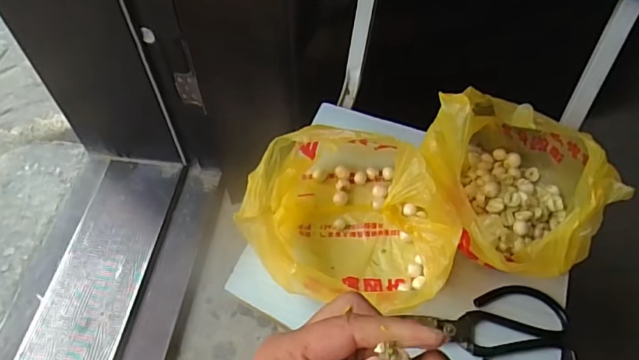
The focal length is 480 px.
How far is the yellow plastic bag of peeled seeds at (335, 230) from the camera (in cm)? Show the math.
Opposite edges: (234, 219), (459, 219)
Real span ~ 22.9 cm
Apparent span = 459 - 234 = 225 px
Depth = focal length * real span / apparent span = 480 * 22.9 / 225 = 48.9 cm
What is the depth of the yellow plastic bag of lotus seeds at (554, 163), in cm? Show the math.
Opposite edges: (438, 95), (633, 192)
Real span ~ 22.3 cm
Apparent span = sqrt((633 - 438)**2 + (192 - 95)**2) = 218 px
Depth = focal length * real span / apparent span = 480 * 22.3 / 218 = 49.1 cm
